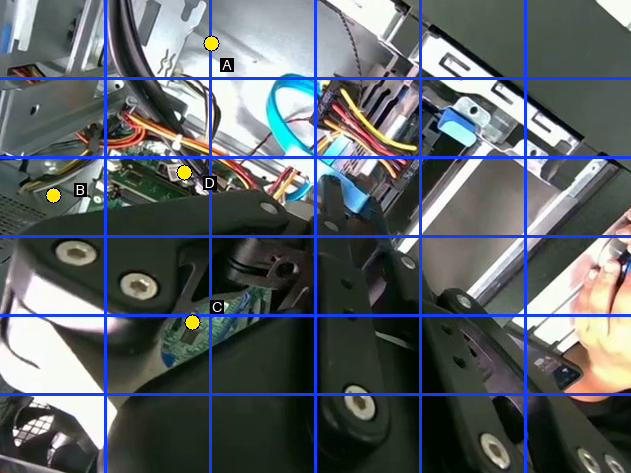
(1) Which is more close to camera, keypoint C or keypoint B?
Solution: keypoint B
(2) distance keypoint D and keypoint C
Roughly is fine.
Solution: approx. 7 inches
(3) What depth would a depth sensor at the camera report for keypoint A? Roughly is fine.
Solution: approx. 12 inches
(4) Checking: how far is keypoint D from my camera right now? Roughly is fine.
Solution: approx. 13 inches
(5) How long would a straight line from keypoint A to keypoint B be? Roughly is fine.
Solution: approx. 7 inches
